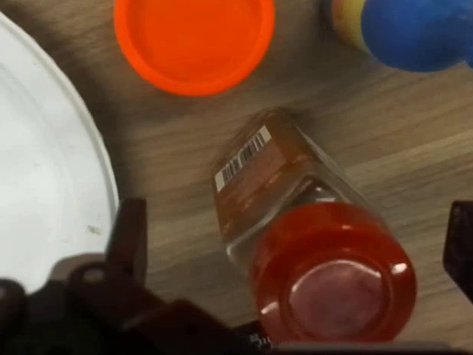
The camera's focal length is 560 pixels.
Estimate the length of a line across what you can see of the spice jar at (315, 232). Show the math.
True size ≈ 3.8 cm
Edges: (249, 280), (363, 199)
Apparent size = √((363 − 249)² + (280 − 199)²) = 140 px
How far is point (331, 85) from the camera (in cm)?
24.2
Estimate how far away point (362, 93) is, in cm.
24.4
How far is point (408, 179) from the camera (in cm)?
25.6
